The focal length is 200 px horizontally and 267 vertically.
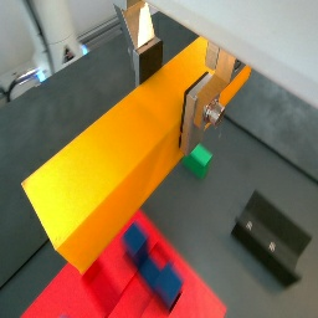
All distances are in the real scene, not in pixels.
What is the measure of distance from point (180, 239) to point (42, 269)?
27.7 cm

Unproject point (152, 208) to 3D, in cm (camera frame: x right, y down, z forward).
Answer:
(-0.7, 8.1, 44.0)

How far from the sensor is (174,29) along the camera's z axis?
56.4 centimetres

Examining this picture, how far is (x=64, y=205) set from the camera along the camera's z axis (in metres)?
0.104

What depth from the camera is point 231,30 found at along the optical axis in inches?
2.42

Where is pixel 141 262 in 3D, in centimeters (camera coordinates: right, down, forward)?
(-2.4, 12.8, 32.4)

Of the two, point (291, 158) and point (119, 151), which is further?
point (291, 158)

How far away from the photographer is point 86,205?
104 mm

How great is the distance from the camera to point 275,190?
462mm

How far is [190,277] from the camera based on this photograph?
321 millimetres

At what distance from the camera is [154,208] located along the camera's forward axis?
44.0 cm

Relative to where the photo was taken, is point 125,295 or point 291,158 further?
point 291,158

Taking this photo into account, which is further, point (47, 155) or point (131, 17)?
point (47, 155)

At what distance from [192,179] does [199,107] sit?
36.7 centimetres

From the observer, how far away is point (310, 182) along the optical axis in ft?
1.558

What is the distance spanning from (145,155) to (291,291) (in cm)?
39.8

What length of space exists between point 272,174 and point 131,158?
479 mm
